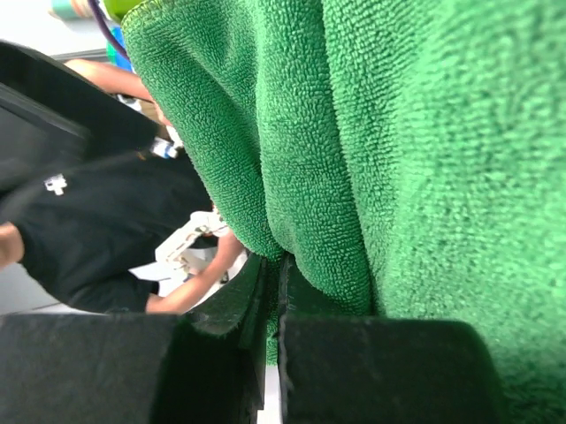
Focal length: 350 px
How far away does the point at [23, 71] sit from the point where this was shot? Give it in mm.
160 millimeters

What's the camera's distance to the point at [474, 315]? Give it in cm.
6.4 centimeters

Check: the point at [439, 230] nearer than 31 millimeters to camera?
No

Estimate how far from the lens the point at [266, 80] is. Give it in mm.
89 millimeters

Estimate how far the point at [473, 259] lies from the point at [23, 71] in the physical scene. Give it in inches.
7.8 inches

